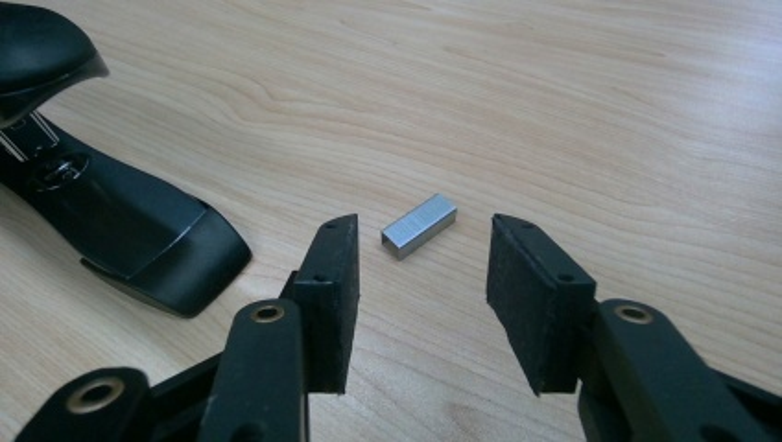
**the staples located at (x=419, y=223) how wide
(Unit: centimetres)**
about 1.5 centimetres

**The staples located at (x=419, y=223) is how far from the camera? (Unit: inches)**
about 7.0 inches

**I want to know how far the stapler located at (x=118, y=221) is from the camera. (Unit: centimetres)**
about 17.5 centimetres

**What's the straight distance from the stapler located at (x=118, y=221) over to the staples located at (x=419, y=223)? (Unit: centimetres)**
about 13.2 centimetres

